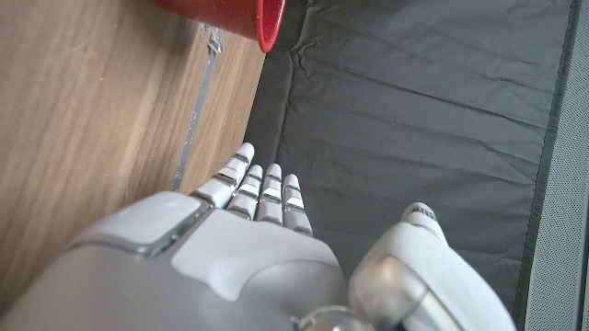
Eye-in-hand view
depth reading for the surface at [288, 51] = 52.9 centimetres
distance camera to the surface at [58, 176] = 10.5 centimetres
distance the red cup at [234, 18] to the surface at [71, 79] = 9.1 centimetres
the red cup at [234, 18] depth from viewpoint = 13.2 centimetres
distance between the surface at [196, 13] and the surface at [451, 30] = 72.5 centimetres
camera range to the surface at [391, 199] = 53.8 centimetres
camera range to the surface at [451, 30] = 58.0 centimetres
